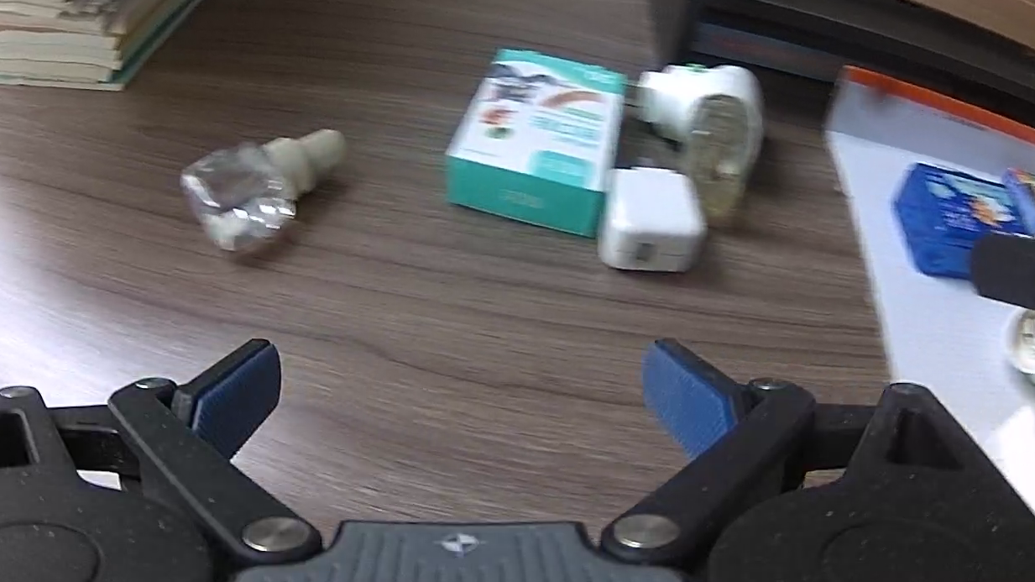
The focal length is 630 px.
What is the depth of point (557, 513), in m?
0.20
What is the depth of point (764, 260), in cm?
28.2
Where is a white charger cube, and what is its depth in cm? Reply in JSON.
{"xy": [650, 219], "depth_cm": 26.1}
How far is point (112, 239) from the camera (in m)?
0.27
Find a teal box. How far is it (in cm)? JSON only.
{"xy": [535, 144], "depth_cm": 28.7}
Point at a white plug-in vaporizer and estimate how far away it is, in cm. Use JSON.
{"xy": [711, 127], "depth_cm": 28.9}
